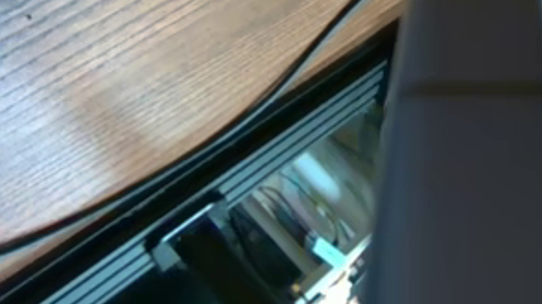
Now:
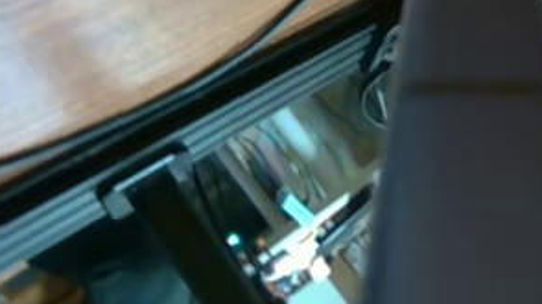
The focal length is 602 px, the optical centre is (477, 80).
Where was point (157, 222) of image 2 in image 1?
[203, 269]
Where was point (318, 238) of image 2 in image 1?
[350, 278]
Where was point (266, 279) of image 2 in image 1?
out of view
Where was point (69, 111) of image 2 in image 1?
[116, 171]
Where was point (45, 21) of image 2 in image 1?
[93, 90]
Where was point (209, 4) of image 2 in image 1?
[233, 58]
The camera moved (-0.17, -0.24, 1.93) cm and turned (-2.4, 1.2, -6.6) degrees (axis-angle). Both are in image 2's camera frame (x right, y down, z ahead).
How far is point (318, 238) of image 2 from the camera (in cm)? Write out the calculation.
Match in image 1: (350, 278)
Lens distortion: small
With the camera's turn undone = (350, 278) rotated by (2.4, -1.2, 6.6) degrees = (318, 235)
Shift in y = 235 − 238 = -3 px, too small to triangulate
Depth ≈ 140.7 cm
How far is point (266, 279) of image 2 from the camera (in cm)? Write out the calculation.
Match in image 1: out of view, so can't triangulate
Depth ≈ 129.8 cm
